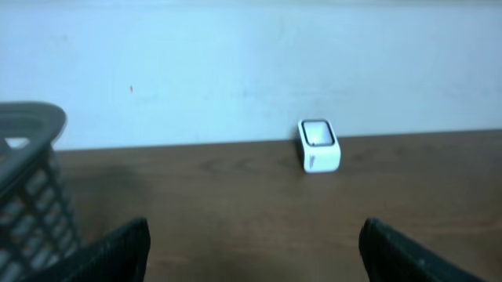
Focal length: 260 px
Q: Can you tell me the distance from the gripper's fingers to the basket @ (x=41, y=239)?
A) 27.0cm
B) 97.6cm
C) 51.4cm
D) 185.4cm
A: A
